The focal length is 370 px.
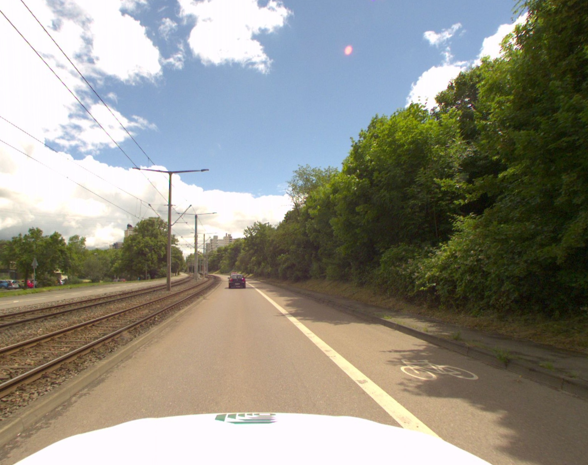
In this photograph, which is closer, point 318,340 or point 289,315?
point 318,340

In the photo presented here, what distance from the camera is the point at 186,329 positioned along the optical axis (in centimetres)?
968

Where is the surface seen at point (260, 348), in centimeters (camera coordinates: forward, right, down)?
(732, -71, 230)

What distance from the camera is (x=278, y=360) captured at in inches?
250

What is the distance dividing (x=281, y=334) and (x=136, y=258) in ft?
231

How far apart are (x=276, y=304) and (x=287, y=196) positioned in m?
27.1

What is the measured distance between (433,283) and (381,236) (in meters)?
6.05

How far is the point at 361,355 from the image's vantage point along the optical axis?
6934 mm

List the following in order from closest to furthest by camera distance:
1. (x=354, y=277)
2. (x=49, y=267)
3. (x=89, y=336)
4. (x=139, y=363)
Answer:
(x=139, y=363) → (x=89, y=336) → (x=354, y=277) → (x=49, y=267)

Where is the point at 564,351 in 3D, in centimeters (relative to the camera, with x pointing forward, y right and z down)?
(667, 435, 197)

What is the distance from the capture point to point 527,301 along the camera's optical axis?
9435 mm

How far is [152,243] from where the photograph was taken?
7360 centimetres

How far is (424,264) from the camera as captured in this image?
43.9 feet

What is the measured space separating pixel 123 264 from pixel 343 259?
6192 cm

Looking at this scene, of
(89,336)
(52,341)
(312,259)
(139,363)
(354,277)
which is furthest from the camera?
(312,259)

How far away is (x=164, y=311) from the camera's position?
1493 cm

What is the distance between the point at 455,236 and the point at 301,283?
88.8 feet

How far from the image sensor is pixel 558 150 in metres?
7.36

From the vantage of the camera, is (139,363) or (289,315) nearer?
(139,363)

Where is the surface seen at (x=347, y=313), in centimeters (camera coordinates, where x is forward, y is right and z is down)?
(1415, 190, 301)

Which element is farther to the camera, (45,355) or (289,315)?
(289,315)

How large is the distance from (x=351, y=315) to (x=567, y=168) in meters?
7.25

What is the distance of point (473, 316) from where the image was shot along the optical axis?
10304 millimetres
